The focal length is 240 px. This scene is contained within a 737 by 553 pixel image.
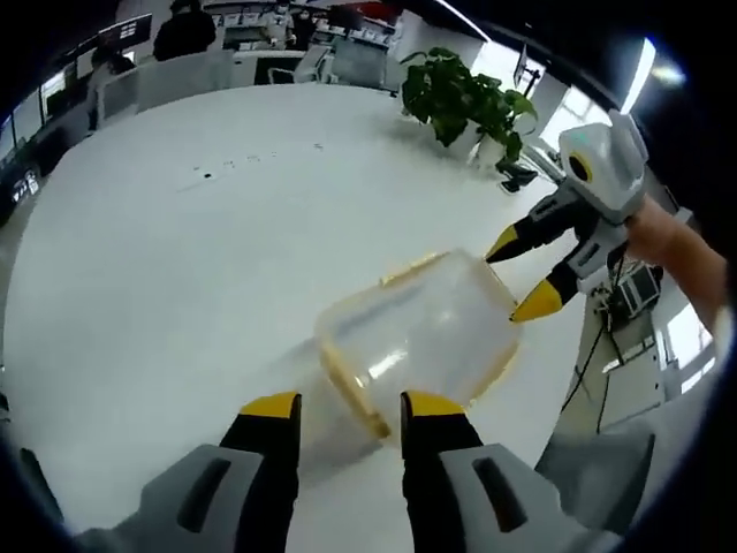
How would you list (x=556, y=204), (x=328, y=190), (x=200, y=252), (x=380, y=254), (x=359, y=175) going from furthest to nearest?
(x=359, y=175), (x=328, y=190), (x=380, y=254), (x=200, y=252), (x=556, y=204)

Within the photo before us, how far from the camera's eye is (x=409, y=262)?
0.958 ft

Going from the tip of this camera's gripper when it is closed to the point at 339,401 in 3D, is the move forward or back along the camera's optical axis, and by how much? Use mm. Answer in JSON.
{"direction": "forward", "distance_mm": 59}

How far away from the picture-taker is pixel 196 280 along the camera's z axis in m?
0.20

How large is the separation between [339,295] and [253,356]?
101 mm

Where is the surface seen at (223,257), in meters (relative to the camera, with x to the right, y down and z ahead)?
(-0.148, -0.023, 0.226)

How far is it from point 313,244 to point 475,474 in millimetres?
255

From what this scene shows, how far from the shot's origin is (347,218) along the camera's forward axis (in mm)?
305

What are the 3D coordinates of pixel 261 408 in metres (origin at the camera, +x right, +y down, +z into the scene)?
(-0.043, 0.053, 0.085)

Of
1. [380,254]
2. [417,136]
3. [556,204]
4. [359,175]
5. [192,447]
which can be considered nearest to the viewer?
[192,447]

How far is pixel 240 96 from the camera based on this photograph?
1.704 feet

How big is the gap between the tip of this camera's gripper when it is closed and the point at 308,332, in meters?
0.10

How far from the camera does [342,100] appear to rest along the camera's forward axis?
62.6cm

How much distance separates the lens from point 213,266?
0.711 ft

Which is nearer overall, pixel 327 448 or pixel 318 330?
pixel 327 448

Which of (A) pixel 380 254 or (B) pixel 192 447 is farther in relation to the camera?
(A) pixel 380 254

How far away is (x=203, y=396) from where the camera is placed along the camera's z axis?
150mm

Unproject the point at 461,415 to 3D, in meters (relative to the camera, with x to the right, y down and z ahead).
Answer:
(0.038, 0.054, 0.081)

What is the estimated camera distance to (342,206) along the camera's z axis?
31.6 centimetres

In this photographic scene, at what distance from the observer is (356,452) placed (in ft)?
0.53

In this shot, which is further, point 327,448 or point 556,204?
point 556,204

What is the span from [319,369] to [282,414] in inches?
4.48

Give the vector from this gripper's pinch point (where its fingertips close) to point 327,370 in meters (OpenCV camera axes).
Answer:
(-0.028, 0.023, 0.064)

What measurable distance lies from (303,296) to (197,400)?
14.0cm

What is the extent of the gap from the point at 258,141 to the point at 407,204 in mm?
298

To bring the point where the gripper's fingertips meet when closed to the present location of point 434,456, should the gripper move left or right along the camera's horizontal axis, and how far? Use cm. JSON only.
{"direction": "right", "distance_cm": 2.3}

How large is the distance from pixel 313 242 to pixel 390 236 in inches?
3.92
